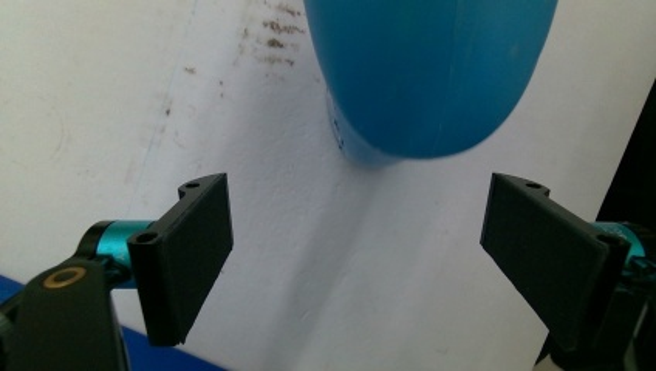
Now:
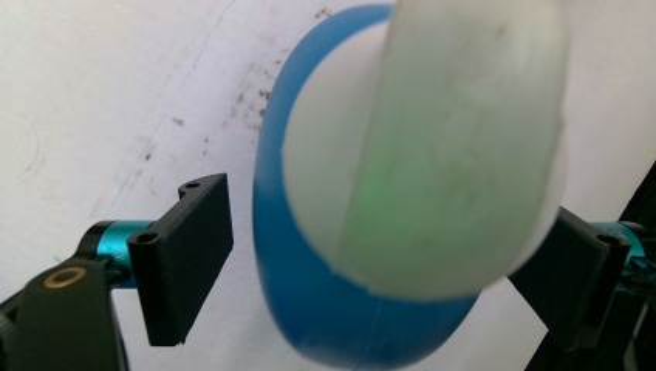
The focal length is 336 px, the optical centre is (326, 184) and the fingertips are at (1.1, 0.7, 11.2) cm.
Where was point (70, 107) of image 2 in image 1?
[83, 80]
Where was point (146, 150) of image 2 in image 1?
[164, 106]
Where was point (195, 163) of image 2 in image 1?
[215, 107]
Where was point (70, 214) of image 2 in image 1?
[106, 183]
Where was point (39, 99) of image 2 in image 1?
[52, 79]
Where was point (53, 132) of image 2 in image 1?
[73, 107]
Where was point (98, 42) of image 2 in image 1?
[95, 10]
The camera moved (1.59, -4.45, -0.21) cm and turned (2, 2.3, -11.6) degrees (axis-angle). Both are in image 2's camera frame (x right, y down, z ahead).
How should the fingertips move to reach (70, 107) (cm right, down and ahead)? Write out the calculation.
Match in image 1: (83, 80)
Lens distortion: small
With the camera's turn undone = (83, 80) rotated by (-2, -2.3, 11.6) degrees = (91, 41)
Disparity in y = 41 − 107 = -66 px
Pixels from centre = 41 − 184 = -143 px
Depth = (focal length × move down − pixels from centre × move ahead) ÷ disparity = (336 × (-4.45) − (-143) × (-0.21)) ÷ (-66) = (-1495.2 − 30.03) ÷ (-66) = -1525.23 ÷ (-66) = 23.1 cm
Right of the camera ≈ -17.8 cm
Down from the camera ≈ -5.4 cm
Offset = (right, down, depth) − fingertips = (-17.8, -5.4, 23.1) − (1.1, 0.7, 11.2) = (-18.9, -6.1, 11.9) cm
Between the fingers? no
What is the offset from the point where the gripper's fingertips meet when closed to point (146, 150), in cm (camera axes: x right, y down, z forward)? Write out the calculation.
Match in image 1: (164, 106)
Lens distortion: small
With the camera's turn undone = (164, 106) rotated by (-2, -2.3, 11.6) degrees = (167, 84)
Disparity in y = 84 − 150 = -66 px
Pixels from centre = 84 − 184 = -100 px
Depth = (focal length × move down − pixels from centre × move ahead) ÷ disparity = (336 × (-4.45) − (-100) × (-0.21)) ÷ (-66) = (-1495.2 − 21) ÷ (-66) = -1516.2 ÷ (-66) = 23.0 cm
Right of the camera = (x − centre x) × depth ÷ focal length = (146 − 326) × 23.0 ÷ 336 = -12.3 cm
Down from the camera = (y − centre y) × depth ÷ focal length = (150 − 184) × 23.0 ÷ 336 = -2.3 cm
Offset = (right, down, depth) − fingertips = (-12.3, -2.3, 23.0) − (1.1, 0.7, 11.2) = (-13.4, -3.0, 11.8) cm
Between the fingers? no
